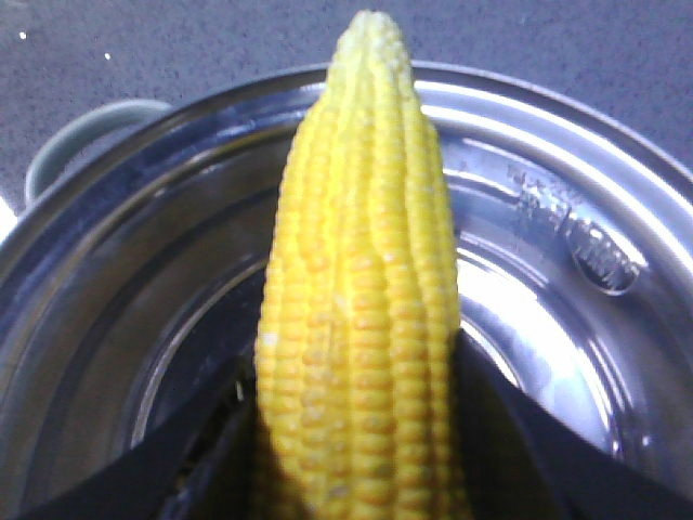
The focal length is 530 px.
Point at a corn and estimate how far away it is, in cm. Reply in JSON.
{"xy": [360, 322], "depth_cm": 9.5}
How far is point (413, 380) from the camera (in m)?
0.094
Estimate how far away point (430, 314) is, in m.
0.101
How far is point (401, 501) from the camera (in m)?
0.088
